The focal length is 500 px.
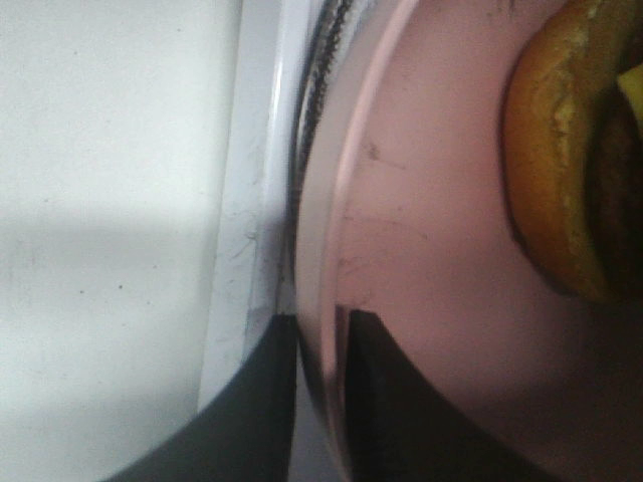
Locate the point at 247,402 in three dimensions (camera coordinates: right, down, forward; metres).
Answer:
(-0.012, 0.028, 0.079)

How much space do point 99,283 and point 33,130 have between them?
48 millimetres

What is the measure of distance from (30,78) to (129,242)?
5.3 cm

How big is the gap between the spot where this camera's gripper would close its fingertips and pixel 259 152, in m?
0.052

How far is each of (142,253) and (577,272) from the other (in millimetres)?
134

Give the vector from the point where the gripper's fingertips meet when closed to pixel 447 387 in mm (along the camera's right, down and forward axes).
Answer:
(38, 19, 31)

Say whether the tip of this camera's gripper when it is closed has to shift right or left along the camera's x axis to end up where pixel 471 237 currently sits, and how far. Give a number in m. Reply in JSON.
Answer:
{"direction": "right", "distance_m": 0.046}

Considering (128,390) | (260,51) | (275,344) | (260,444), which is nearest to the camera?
(260,444)

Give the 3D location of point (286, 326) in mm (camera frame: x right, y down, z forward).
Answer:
(-7, 23, 108)

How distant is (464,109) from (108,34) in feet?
0.344

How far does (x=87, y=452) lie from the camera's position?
159mm

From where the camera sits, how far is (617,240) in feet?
0.479

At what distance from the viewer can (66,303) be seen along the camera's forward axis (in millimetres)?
150

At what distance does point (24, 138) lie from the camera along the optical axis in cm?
13.9

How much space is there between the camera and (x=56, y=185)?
0.475 ft

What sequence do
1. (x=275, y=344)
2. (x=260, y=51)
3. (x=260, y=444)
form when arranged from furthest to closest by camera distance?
(x=260, y=51), (x=275, y=344), (x=260, y=444)

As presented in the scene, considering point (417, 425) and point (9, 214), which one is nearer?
point (417, 425)

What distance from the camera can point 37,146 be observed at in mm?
141

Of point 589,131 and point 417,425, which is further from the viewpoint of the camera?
point 589,131

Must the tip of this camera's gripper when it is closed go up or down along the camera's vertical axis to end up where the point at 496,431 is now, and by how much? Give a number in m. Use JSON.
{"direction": "down", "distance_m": 0.035}

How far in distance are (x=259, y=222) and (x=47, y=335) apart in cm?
7.6

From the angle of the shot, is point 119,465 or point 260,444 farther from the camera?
point 119,465

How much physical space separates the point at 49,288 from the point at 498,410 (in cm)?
14.3

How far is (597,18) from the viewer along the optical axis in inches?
5.46

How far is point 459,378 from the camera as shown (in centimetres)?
15.4

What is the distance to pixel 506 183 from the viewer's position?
0.158 meters

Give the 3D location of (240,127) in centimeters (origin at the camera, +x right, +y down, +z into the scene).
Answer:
(-2.1, -2.5, 13.3)
